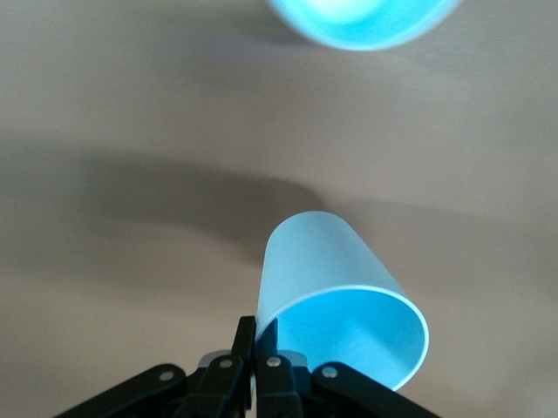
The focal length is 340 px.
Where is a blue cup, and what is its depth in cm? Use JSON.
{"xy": [342, 309], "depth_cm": 19.0}
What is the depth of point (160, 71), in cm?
21.2
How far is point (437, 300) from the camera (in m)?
0.274
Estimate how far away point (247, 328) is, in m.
0.145
